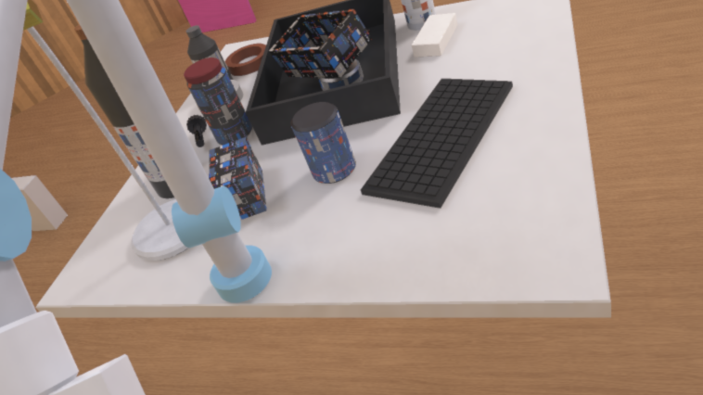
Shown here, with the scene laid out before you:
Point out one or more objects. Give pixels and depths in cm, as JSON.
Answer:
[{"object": "can", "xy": [324, 142], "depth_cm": 87.7}, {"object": "block", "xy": [434, 35], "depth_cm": 114.3}, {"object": "keyboard", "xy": [438, 142], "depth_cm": 90.8}]

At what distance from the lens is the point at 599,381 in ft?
4.977

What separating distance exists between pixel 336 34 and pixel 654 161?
1.456 meters

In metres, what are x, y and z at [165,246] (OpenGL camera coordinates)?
(-0.284, -0.074, -0.904)

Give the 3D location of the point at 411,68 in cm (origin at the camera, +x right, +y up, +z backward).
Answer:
(11.5, 24.9, -113.2)

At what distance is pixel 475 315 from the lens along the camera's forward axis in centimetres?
70.3

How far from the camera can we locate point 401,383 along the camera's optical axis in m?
1.675

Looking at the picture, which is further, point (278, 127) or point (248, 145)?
point (278, 127)

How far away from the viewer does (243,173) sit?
35.08 inches

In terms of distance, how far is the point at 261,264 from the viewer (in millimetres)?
789

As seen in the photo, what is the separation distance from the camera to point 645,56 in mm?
2492

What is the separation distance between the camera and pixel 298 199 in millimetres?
926

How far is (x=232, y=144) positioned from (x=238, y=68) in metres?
0.402

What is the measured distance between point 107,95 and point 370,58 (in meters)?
0.527

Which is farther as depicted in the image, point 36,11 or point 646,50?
point 646,50

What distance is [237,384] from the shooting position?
1.833 metres

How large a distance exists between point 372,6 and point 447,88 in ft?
1.231

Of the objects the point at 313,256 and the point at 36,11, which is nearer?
the point at 36,11
